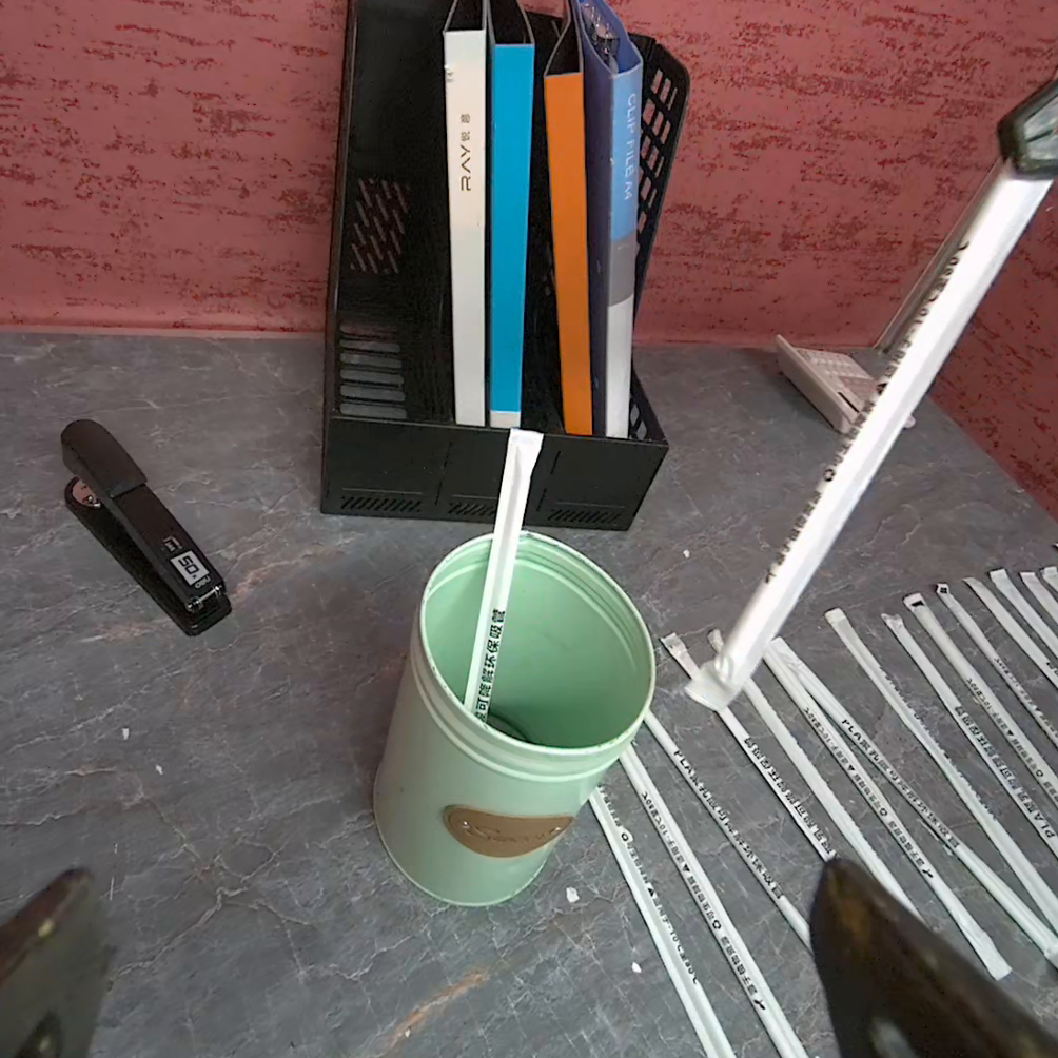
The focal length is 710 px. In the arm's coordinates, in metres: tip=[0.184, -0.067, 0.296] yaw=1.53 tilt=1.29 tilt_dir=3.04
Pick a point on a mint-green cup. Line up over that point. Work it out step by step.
Mint-green cup: at (493, 821)
Where the gripper would land: below the picture
Error right in the picture ~ 0.055 m
Error up in the picture ~ 0.097 m
Picture right, in the arm's axes = (cos(yaw), sin(yaw)) = (cos(1.53), sin(1.53)) = (0.041, 0.999)
Picture up, in the arm's axes = (-sin(yaw), cos(yaw)) = (-0.999, 0.041)
Move = error right * picture right + error up * picture up = 0.055 * (0.041, 0.999) + 0.097 * (-0.999, 0.041) = (-0.095, 0.059) m
Target = tip + move = (0.184, -0.067) + (-0.095, 0.059) = (0.089, -0.008) m
Distance to move = sqrt((-0.095)**2 + 0.059**2) = 0.112 m
Lined up to begin with (within 0.02 m)? 0.112 >= 0.02, so no
